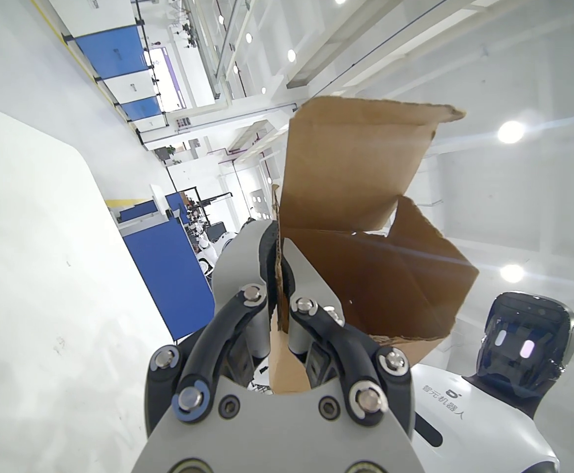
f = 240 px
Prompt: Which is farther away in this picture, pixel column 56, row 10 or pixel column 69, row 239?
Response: Probably pixel column 56, row 10.

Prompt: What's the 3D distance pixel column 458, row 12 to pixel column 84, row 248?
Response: Roughly 14 feet.

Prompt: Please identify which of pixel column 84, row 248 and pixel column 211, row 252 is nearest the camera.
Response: Going with pixel column 84, row 248.

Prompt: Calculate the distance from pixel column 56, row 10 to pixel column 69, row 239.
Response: 13 feet or so.

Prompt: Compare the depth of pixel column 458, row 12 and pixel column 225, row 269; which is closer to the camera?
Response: Closer: pixel column 225, row 269

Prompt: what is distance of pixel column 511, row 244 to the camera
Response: Depth: 12 feet.

